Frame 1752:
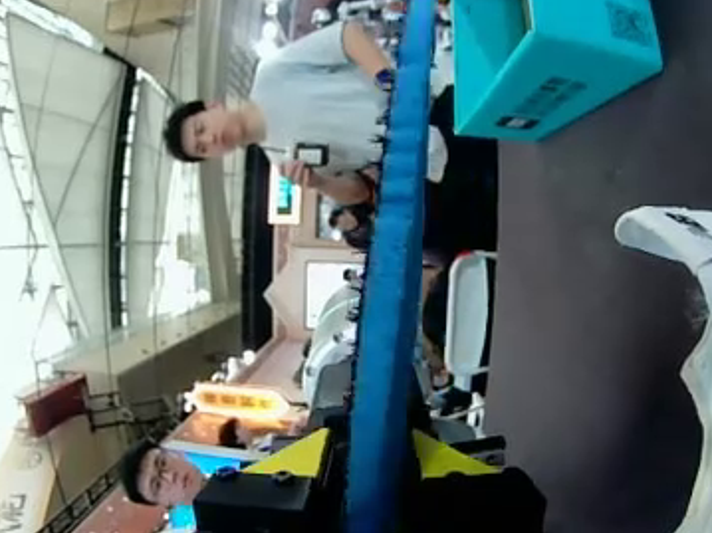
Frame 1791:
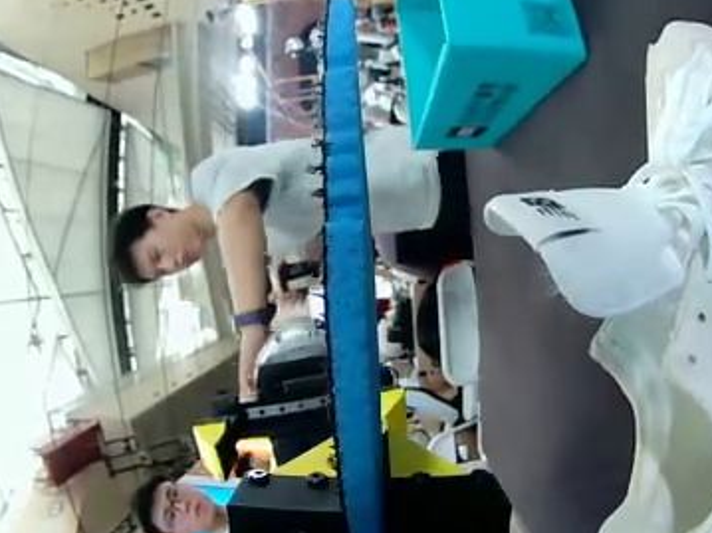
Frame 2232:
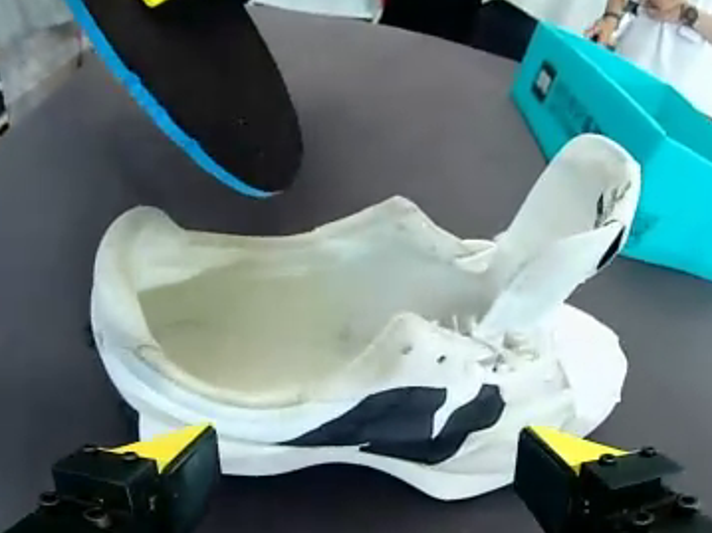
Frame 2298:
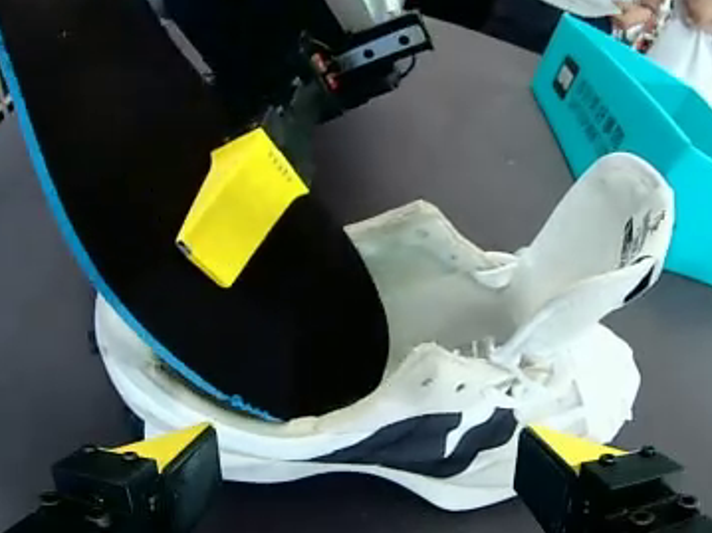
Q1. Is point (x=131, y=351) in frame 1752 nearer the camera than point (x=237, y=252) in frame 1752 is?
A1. Yes

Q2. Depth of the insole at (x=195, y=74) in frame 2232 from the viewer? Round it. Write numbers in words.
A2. Eleven centimetres

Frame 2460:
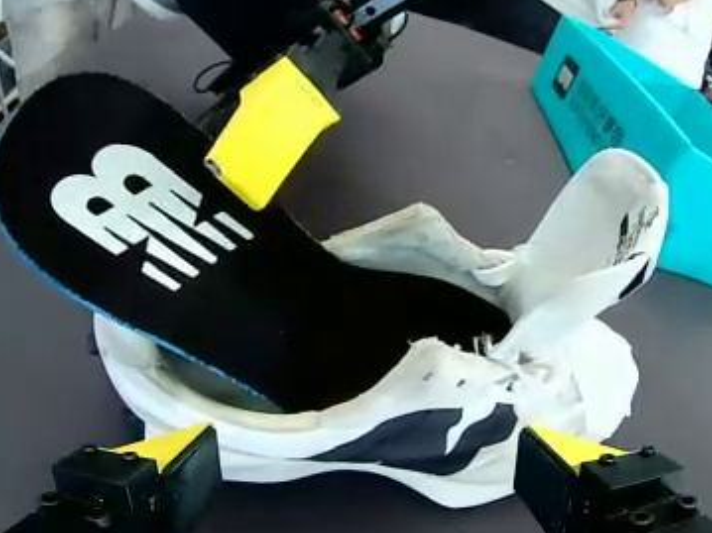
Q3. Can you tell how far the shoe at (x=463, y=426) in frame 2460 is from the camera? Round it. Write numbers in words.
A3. Fifteen centimetres

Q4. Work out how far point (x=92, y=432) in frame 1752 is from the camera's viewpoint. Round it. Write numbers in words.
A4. Four hundred seventy-three centimetres

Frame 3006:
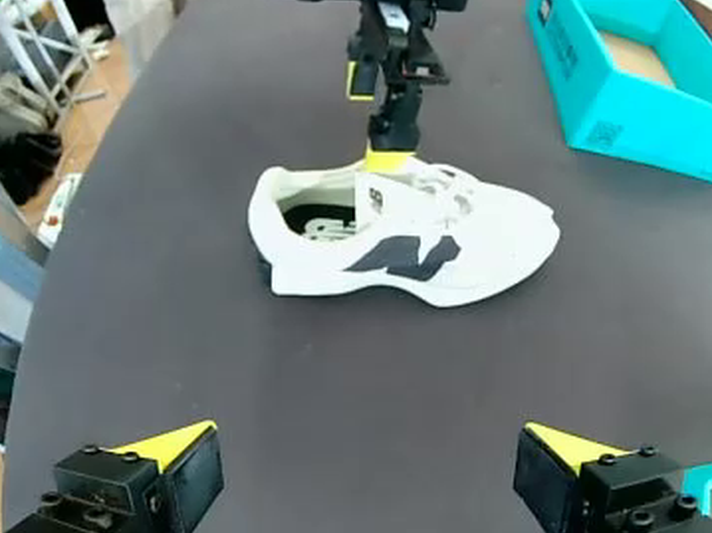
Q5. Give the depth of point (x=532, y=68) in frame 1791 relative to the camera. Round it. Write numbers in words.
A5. Thirty-six centimetres

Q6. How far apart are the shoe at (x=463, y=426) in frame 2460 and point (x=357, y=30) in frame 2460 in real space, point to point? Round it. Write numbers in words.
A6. Seventeen centimetres

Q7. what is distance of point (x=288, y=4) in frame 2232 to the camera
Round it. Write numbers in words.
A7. One hundred nine centimetres

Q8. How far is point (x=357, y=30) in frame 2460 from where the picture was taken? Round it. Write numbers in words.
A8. Fifteen centimetres

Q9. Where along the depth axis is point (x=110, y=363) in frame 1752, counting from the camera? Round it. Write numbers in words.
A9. Five hundred thirty-three centimetres

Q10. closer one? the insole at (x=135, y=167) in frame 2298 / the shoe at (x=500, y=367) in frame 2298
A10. The insole

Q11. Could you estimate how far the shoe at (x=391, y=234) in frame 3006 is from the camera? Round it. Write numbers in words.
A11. Thirty-two centimetres

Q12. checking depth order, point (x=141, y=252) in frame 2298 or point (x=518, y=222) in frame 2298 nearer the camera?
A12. Point (x=141, y=252) in frame 2298

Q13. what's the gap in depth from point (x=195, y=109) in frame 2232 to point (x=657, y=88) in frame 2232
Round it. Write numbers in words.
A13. Forty-four centimetres

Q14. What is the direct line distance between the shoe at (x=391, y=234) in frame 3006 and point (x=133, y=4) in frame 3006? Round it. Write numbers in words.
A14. Ninety-nine centimetres

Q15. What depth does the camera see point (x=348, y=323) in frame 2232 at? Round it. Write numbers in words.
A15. Eighteen centimetres

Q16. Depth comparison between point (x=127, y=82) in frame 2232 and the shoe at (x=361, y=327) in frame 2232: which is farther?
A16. The shoe at (x=361, y=327) in frame 2232

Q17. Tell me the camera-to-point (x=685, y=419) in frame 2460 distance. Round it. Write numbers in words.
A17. Twenty-five centimetres

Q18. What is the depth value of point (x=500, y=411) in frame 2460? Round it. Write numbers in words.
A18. Sixteen centimetres

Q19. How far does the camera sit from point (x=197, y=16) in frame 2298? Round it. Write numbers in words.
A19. Fifteen centimetres

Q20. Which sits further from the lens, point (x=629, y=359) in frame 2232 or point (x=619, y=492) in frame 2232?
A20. Point (x=629, y=359) in frame 2232

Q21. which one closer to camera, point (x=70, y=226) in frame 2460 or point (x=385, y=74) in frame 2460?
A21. Point (x=70, y=226) in frame 2460

